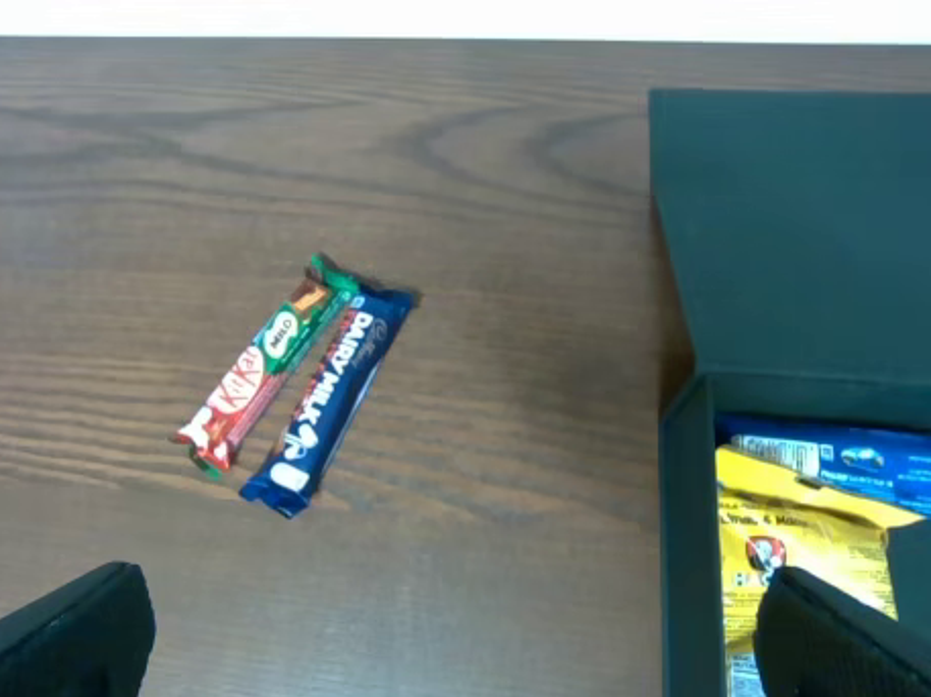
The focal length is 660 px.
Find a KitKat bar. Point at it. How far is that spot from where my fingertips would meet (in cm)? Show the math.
Where the fingertips would meet: pixel (440, 601), depth ≈ 9.5 cm
KitKat bar: pixel (212, 435), depth ≈ 37.4 cm
Forward = object depth - fingertip depth = 37.4 - 9.5 = 27.9 cm
Right of the fingertips ≈ -13.2 cm
Down from the fingertips ≈ 0.5 cm
Distance = √(forward² + right² + down²) = √(27.9² + (-13.2)² + 0.5²) = 30.9 cm
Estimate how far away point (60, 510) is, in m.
0.38
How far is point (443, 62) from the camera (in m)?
0.48
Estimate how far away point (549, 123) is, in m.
0.46
